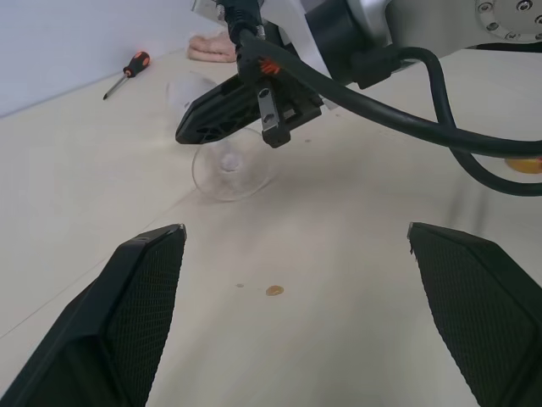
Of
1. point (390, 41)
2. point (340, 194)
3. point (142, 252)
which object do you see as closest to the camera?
point (142, 252)

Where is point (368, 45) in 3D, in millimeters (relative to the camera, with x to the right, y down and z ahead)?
(50, -84, 170)

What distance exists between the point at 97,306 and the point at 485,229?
25.2 cm

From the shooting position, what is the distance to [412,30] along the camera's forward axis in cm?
16.5

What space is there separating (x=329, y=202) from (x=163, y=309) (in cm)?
20.6

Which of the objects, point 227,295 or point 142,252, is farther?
point 227,295

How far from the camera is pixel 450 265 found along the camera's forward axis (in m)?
0.08

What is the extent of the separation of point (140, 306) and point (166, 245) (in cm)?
2.0

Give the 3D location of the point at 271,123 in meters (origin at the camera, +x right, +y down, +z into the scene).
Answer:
(0.000, -0.040, 0.160)

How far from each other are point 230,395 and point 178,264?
102 millimetres

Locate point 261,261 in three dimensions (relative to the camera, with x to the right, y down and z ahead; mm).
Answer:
(-7, 38, 232)

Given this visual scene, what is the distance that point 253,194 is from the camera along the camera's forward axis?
0.958ft

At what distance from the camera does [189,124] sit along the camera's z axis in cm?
22.1

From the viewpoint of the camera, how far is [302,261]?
0.749 ft

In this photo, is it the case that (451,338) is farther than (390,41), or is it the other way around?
(390,41)

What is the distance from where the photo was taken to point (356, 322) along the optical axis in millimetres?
189

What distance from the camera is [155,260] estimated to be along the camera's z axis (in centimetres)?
7.9

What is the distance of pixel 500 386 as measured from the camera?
0.212 ft

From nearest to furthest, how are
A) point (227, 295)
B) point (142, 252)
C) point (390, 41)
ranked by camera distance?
point (142, 252), point (390, 41), point (227, 295)

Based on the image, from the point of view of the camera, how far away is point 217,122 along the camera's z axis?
21.6 centimetres

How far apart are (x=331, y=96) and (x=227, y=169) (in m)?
0.22

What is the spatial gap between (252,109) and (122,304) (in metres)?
0.16
